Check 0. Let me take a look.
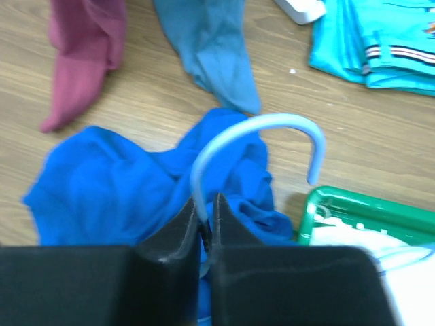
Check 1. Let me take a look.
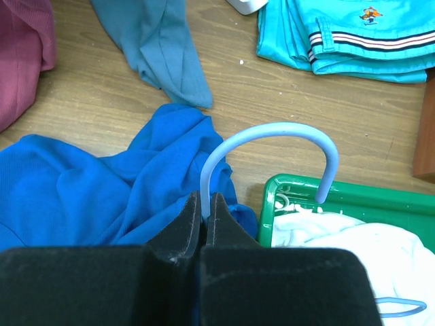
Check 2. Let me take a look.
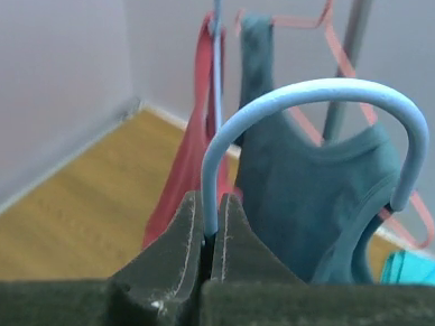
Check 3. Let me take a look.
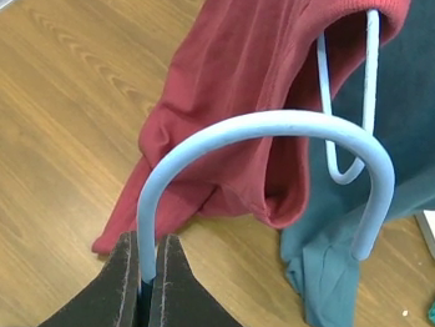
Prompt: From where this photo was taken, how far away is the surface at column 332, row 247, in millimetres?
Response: Approximately 505 millimeters.

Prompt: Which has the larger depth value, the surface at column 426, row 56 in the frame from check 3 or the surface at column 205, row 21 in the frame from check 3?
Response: The surface at column 205, row 21 in the frame from check 3 is more distant.

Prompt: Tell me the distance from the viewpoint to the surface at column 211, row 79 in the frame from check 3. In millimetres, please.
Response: I'd say 509 millimeters.

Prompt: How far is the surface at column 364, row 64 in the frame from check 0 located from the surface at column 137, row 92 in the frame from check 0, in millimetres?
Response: Roughly 290 millimeters in a straight line.

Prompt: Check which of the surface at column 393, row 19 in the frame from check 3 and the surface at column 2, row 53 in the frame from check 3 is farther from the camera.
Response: The surface at column 2, row 53 in the frame from check 3 is farther.

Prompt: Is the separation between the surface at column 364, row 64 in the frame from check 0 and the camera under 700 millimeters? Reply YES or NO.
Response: YES.

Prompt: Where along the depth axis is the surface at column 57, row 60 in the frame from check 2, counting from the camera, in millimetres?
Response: That's 811 millimeters.

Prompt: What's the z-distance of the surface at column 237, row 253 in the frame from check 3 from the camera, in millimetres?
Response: About 529 millimeters.

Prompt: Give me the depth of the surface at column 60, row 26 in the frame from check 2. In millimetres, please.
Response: The depth is 781 millimeters.

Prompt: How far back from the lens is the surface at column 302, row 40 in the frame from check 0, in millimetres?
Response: Its depth is about 356 millimeters.

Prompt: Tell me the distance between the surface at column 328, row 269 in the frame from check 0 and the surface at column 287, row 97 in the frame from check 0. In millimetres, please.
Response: Roughly 333 millimeters in a straight line.

